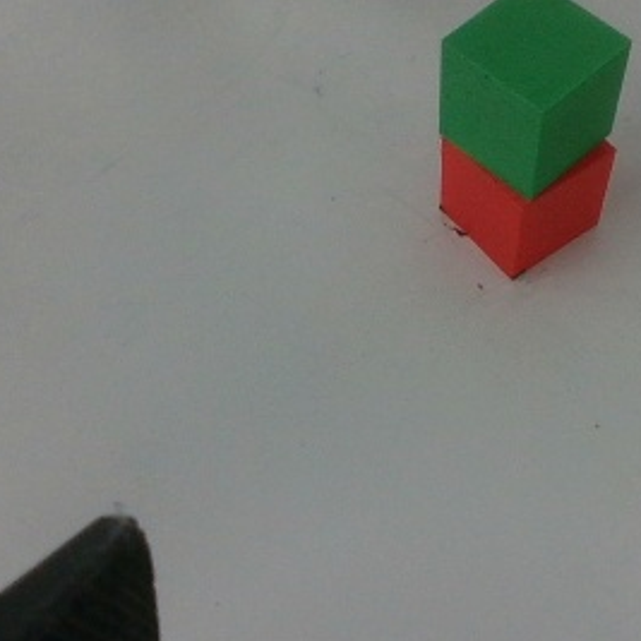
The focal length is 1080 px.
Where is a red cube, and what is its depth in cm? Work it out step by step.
Position in the image: (519, 229)
Edge pixels: (441, 208), (600, 210)
Size in pixels = sqrt((600 - 441)^2 + (210 - 208)^2) = 159 px
True size: about 6.8 cm
Distance from the camera = focal length * true size / size in pixels = 1080 * 6.8 / 159 = 46.2 cm
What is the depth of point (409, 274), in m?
0.46
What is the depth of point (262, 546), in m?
0.40
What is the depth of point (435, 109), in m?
0.51
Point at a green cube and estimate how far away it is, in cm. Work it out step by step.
Position in the image: (536, 58)
Edge pixels: (475, 156), (583, 10)
Size in pixels = sqrt((583 - 475)^2 + (156 - 10)^2) = 182 px
True size: about 6.7 cm
Distance from the camera = focal length * true size / size in pixels = 1080 * 6.7 / 182 = 39.8 cm
